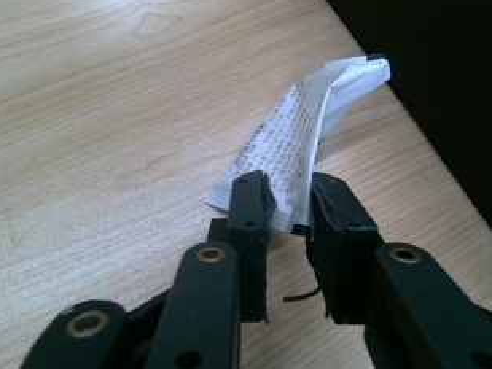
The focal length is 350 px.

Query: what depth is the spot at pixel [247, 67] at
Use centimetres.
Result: 14.0
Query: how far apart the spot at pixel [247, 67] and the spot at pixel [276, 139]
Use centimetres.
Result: 4.2
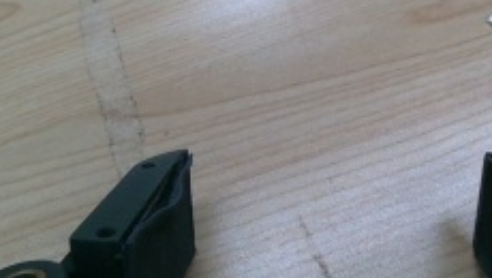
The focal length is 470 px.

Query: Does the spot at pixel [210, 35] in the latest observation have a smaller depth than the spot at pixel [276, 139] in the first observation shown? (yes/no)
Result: No.
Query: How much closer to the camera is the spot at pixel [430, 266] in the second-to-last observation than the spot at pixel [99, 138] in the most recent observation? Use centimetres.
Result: 6.2
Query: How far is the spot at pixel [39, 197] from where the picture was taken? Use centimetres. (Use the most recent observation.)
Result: 12.0
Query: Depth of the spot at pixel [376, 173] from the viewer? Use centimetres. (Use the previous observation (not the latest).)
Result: 13.3
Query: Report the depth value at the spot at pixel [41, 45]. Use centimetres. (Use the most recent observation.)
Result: 14.5
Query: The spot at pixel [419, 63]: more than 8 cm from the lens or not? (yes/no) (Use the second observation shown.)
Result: Yes.
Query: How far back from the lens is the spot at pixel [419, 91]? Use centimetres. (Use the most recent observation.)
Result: 12.4
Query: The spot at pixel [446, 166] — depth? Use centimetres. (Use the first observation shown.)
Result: 13.9
